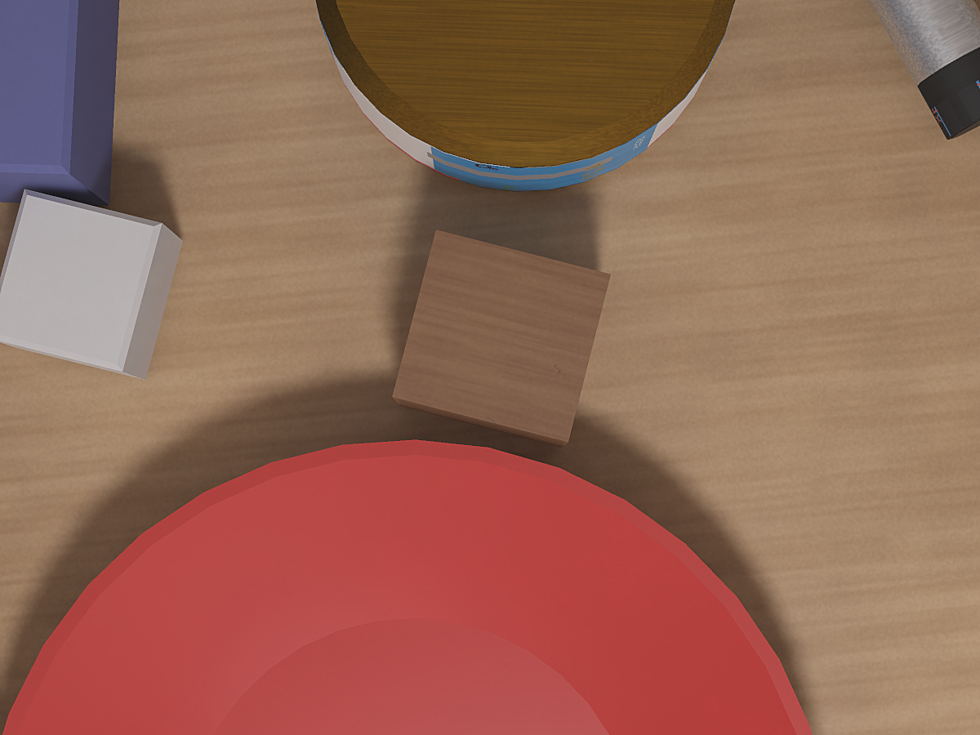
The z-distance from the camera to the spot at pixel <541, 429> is 33.5cm.
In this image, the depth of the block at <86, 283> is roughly 34.3cm.
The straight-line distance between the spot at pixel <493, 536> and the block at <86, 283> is 9.6cm.
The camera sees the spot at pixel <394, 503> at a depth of 34.7cm.
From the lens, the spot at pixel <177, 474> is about 36.5cm away.
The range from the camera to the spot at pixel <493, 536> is 35.0cm.
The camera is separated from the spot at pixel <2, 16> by 33.5cm.
